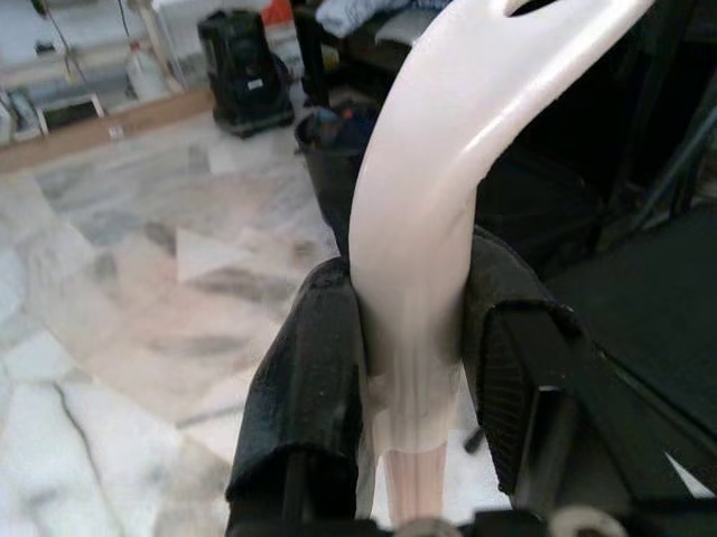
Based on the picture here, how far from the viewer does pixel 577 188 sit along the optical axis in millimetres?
891

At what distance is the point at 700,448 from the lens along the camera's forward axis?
1.234ft

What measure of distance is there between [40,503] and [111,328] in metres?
0.37

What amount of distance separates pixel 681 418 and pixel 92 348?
41.92 inches

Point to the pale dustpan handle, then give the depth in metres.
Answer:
(426,213), 0.062 metres

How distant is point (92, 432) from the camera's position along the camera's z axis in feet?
2.82

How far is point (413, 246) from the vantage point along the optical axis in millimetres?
65

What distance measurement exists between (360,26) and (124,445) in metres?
1.08

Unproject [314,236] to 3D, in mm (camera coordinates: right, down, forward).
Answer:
(-117, -71, 1203)

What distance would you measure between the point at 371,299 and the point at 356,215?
0.01 metres

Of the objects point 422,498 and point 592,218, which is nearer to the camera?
point 422,498

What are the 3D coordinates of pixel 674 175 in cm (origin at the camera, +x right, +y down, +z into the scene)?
(44.1, -12.3, 62.6)

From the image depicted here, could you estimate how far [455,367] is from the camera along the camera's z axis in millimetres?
87

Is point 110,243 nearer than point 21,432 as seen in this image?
No

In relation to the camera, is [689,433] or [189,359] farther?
[189,359]

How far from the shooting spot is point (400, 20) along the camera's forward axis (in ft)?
3.32

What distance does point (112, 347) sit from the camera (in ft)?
3.27

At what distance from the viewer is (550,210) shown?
0.85 metres
